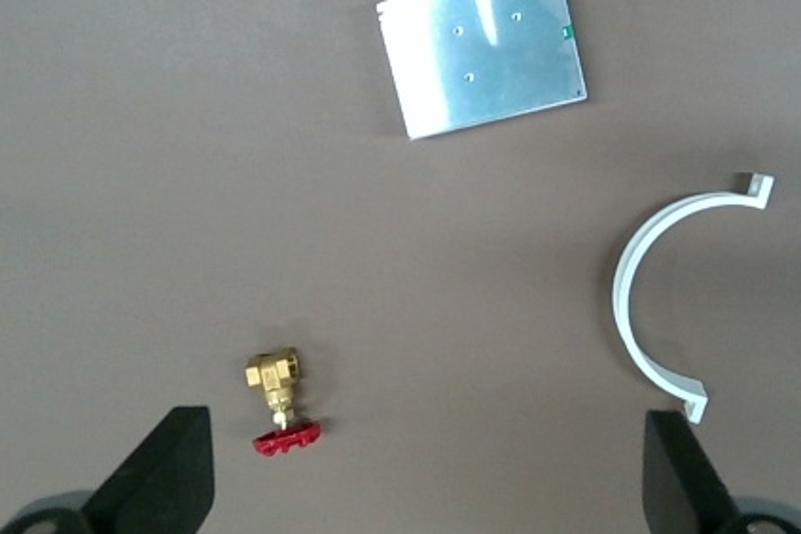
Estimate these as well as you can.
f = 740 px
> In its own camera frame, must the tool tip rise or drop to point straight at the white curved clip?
up
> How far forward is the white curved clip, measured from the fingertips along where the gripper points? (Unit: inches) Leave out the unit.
15.0
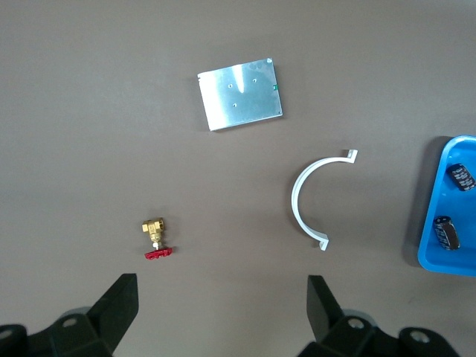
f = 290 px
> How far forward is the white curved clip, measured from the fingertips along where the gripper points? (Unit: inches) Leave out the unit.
15.0
